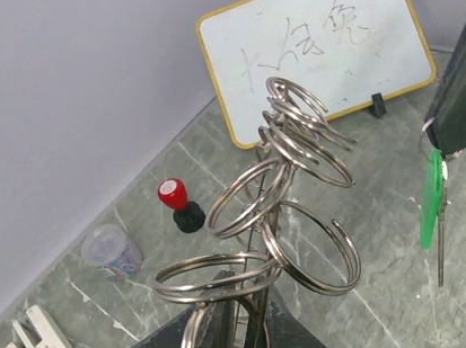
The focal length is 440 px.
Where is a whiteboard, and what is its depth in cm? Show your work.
Position in the image: (337, 29)
Edge pixels: (215, 84), (413, 13)
Span in pixels = sqrt((413 - 215)^2 + (84 - 13)^2) = 210 px
Actual span ≈ 29.7 cm
Distance = focal length * actual span / span in pixels = 440 * 29.7 / 210 = 62.2 cm
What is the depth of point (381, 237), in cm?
51.7
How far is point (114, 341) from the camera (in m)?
0.537
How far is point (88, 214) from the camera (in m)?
0.685
